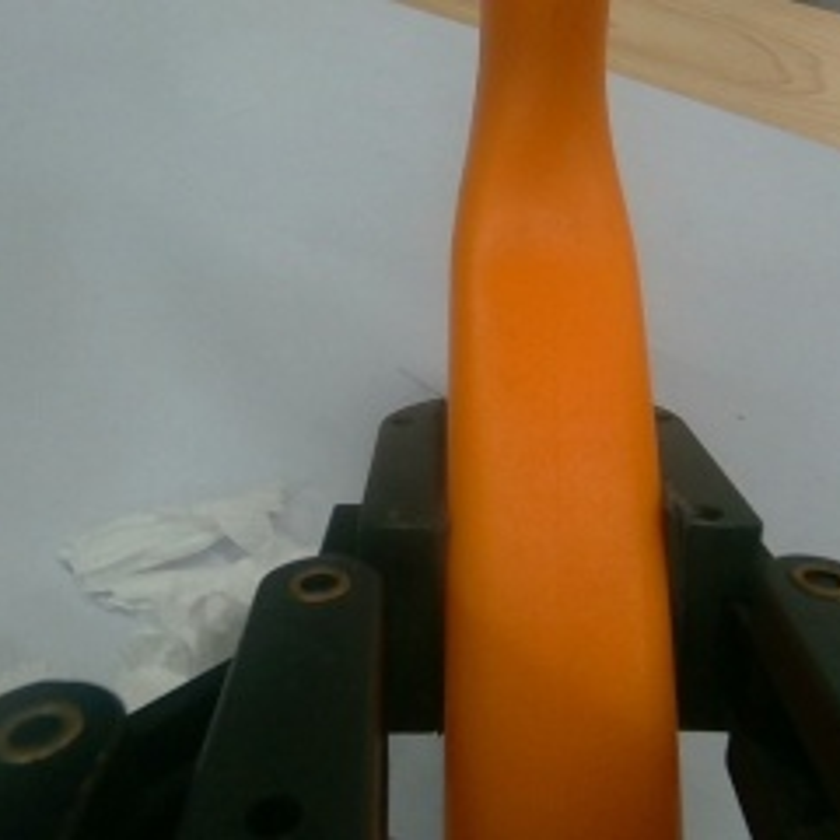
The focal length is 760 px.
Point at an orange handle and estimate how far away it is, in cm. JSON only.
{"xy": [558, 726], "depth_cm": 7.1}
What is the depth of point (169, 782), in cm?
6.2
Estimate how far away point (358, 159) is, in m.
0.233
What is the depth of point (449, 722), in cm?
7.5
